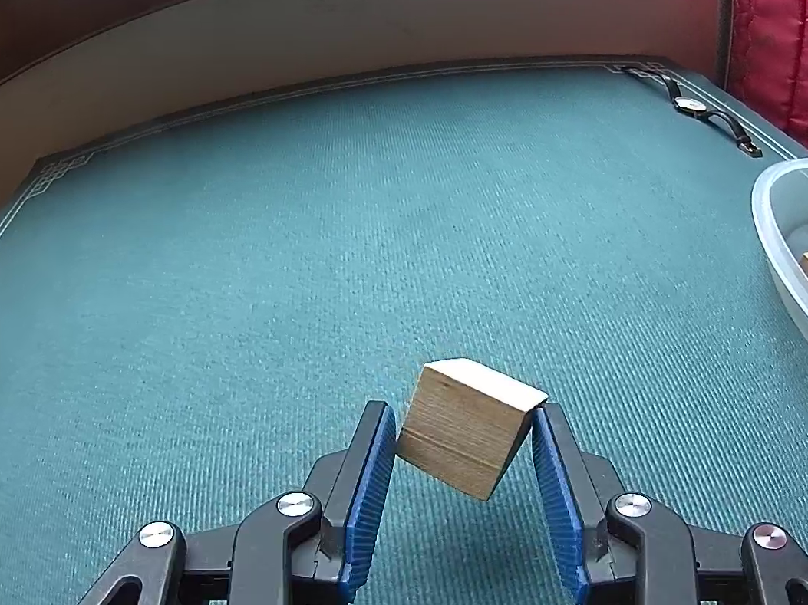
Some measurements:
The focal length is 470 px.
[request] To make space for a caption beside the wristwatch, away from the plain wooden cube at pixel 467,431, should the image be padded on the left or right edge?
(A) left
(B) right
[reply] B
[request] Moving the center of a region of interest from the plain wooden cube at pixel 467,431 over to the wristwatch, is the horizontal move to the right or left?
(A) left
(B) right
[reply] B
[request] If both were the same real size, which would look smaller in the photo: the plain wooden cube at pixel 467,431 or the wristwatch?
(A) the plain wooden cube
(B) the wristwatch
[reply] B
